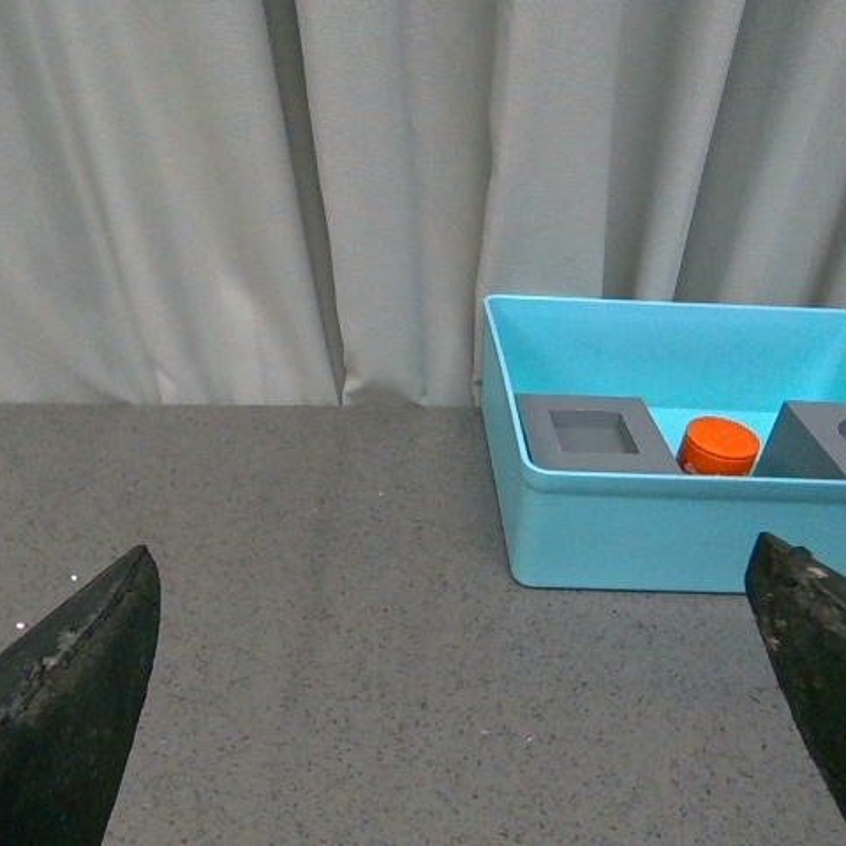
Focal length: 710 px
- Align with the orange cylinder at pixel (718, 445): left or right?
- Right
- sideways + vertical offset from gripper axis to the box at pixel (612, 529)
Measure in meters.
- Right by 0.128 meters, down by 0.189 meters
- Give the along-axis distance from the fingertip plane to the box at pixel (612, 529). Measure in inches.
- 9.9 inches
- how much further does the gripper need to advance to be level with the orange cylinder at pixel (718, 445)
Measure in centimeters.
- 33.4 centimeters
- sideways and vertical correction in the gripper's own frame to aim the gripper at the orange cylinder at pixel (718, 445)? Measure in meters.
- Right by 0.224 meters, down by 0.181 meters
